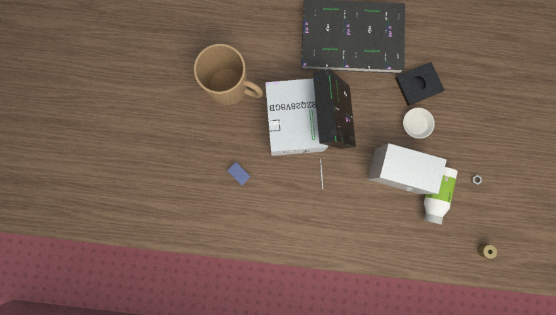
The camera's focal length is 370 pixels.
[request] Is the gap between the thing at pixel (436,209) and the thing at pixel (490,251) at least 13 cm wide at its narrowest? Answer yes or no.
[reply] no
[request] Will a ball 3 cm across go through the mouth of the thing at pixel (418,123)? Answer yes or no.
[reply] yes
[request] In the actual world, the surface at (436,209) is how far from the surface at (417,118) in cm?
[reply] 18 cm
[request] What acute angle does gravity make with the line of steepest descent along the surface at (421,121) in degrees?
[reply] 90°
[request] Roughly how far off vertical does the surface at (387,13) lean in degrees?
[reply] 90°
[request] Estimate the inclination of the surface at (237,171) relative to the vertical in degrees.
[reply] 90°
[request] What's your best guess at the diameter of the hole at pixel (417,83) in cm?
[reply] 3 cm
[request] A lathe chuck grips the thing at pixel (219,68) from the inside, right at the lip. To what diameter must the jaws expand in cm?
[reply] 8 cm
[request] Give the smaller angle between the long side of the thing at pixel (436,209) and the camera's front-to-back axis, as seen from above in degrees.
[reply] 14°
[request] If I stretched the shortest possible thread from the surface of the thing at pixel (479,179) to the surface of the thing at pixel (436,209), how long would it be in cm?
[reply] 4 cm
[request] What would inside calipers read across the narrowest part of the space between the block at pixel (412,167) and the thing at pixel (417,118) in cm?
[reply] 4 cm
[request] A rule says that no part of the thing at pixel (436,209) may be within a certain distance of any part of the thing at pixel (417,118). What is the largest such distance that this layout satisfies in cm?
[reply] 6 cm
